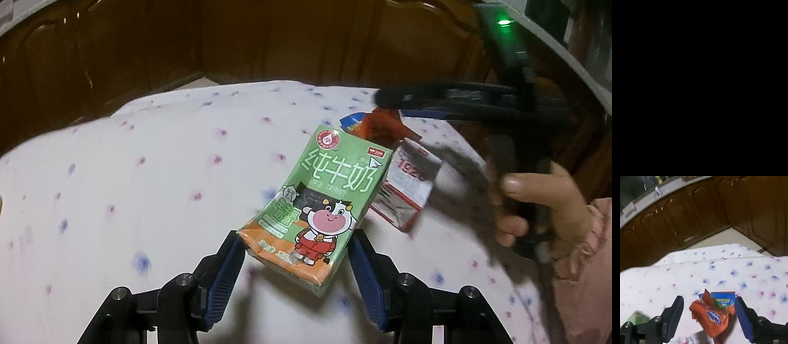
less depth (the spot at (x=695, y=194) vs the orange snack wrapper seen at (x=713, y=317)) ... The orange snack wrapper seen at (x=713, y=317).
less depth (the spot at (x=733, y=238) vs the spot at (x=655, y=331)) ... The spot at (x=655, y=331).
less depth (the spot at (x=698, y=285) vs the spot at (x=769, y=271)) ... The spot at (x=769, y=271).
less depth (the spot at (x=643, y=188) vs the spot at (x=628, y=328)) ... The spot at (x=628, y=328).
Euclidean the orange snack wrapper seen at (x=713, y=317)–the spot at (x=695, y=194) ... 120.9 cm.
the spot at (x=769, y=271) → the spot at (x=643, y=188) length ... 185.0 cm.
